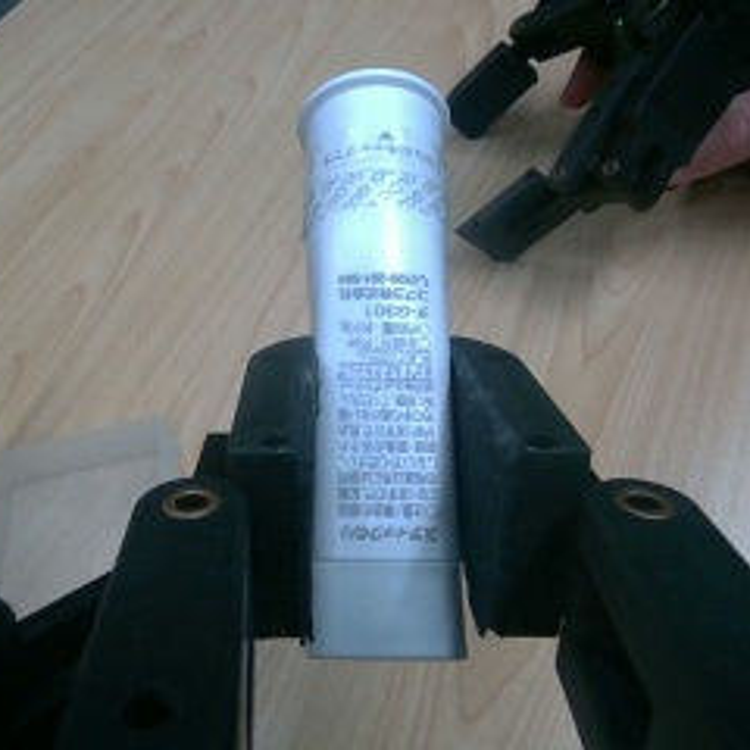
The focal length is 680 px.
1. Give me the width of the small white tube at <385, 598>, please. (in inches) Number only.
0.7
